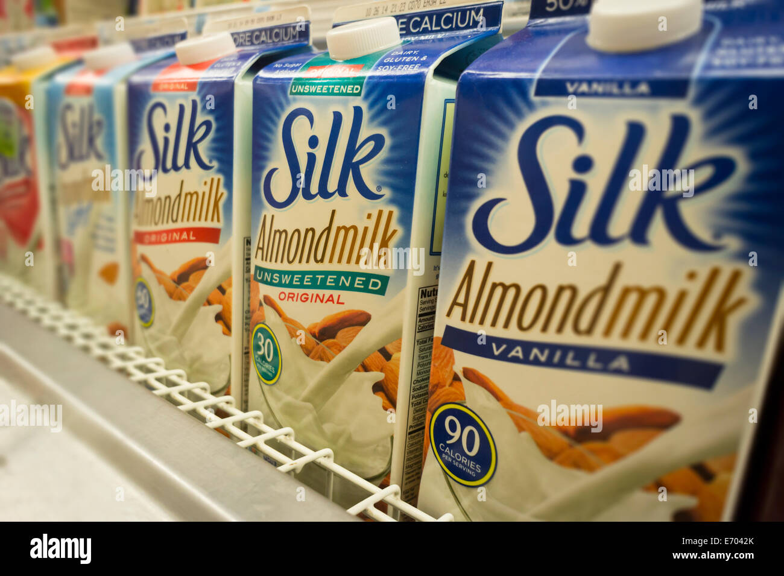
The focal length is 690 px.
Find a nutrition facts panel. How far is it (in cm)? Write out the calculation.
Location: (420, 390)
Edge pixels: (408, 500), (427, 287)
Span in the image = √((427 − 408)² + (500 − 287)²) = 214 px
Real span ≈ 10.6 cm
Distance from the camera = focal length × real span / span in the image = 690 × 10.6 / 214 = 34.2 cm
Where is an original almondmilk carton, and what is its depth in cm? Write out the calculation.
Location: (200, 191)
Edge pixels: (178, 367), (219, 22)
Span in the image = √((219 − 178)² + (367 − 22)²) = 347 px
Real span ≈ 21.6 cm
Distance from the camera = focal length × real span / span in the image = 690 × 21.6 / 347 = 43.0 cm
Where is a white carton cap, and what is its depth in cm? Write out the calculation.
Location: (362, 38)
Edge pixels: (327, 47), (397, 29)
Span in the image = √((397 − 327)² + (47 − 29)²) = 72 px
Real span ≈ 3.8 cm
Distance from the camera = focal length × real span / span in the image = 690 × 3.8 / 72 = 36.4 cm
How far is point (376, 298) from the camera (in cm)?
34.2
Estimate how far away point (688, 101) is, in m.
0.247
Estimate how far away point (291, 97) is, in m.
0.364
